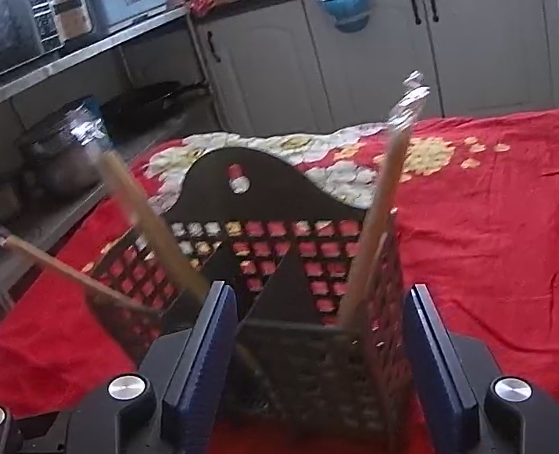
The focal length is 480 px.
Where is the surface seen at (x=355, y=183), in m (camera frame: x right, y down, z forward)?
(0.079, -0.045, 0.495)

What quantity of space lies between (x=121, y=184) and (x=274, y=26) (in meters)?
1.525

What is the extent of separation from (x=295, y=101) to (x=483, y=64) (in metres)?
0.704

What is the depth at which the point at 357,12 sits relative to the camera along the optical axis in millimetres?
1427

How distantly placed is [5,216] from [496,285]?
123.0 centimetres

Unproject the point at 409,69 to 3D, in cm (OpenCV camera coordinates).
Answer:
(44.5, -54.0, 155.1)

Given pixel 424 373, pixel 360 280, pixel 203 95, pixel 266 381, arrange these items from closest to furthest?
pixel 424 373 < pixel 360 280 < pixel 266 381 < pixel 203 95

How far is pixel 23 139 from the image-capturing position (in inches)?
45.09

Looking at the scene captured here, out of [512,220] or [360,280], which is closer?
[360,280]

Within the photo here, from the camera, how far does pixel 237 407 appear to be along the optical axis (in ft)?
0.948

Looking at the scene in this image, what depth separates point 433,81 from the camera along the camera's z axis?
5.093ft

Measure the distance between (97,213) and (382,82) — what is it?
1255mm

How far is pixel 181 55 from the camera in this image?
1747mm

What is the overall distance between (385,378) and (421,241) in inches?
7.71

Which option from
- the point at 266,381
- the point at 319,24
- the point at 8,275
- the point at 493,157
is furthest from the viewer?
the point at 319,24

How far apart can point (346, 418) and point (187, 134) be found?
153.4 cm

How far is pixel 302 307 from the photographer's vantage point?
277 mm

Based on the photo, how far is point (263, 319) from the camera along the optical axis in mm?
243

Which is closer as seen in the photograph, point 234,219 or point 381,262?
point 381,262

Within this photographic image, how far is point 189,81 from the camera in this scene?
1.801m

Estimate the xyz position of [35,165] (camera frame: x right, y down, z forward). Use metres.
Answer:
(-0.647, -0.148, 1.146)

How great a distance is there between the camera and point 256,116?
183.1cm

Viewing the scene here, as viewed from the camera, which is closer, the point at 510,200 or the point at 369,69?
the point at 510,200
